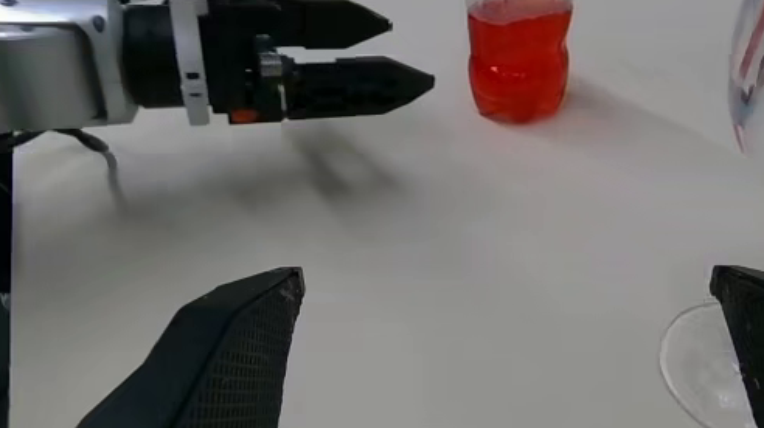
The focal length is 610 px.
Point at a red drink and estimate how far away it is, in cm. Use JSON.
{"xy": [519, 64], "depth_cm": 34.8}
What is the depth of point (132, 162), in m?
0.36
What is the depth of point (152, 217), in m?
0.32
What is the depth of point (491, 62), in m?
0.35
